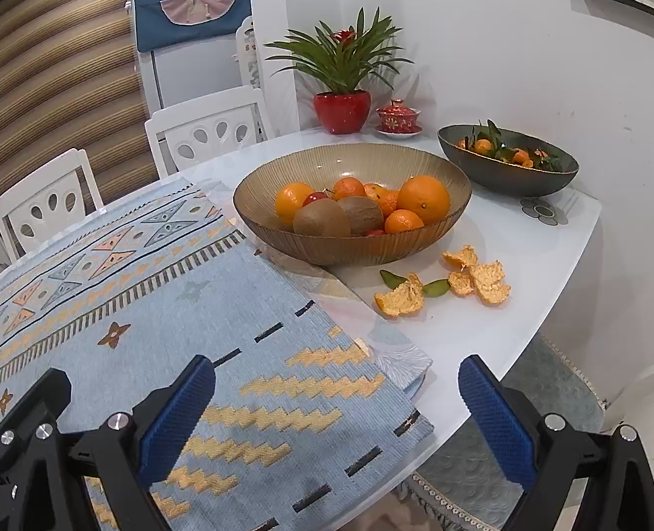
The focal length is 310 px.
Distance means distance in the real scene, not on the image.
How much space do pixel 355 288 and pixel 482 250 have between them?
16.6cm

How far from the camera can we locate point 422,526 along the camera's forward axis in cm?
56.5

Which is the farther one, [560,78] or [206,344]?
[560,78]

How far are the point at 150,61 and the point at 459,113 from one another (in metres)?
1.162

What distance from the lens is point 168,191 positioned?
55.9cm

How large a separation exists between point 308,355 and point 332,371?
2.3cm

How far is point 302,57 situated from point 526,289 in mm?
794

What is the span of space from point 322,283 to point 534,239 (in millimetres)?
291

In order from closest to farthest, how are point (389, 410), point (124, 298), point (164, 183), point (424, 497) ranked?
point (389, 410) → point (124, 298) → point (424, 497) → point (164, 183)

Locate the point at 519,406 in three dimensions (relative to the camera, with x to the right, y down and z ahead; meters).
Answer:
(0.057, 0.042, 0.070)

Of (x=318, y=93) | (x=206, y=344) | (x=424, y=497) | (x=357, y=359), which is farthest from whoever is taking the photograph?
(x=318, y=93)

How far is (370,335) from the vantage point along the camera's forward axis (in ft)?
0.760

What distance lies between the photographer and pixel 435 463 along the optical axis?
0.395m

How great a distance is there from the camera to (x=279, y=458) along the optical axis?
16.2cm

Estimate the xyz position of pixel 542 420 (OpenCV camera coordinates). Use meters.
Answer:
(0.059, 0.042, 0.061)

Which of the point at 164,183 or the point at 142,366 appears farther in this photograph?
the point at 164,183

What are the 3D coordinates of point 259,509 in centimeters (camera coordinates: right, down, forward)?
(-4.2, 14.6, 13.7)

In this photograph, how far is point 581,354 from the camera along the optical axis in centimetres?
55.8

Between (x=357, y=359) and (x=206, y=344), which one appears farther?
(x=206, y=344)

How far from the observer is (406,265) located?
31.8 centimetres

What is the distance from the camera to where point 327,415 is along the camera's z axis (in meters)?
0.183

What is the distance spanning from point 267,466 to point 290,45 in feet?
2.684

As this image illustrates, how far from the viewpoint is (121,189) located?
62.11 inches
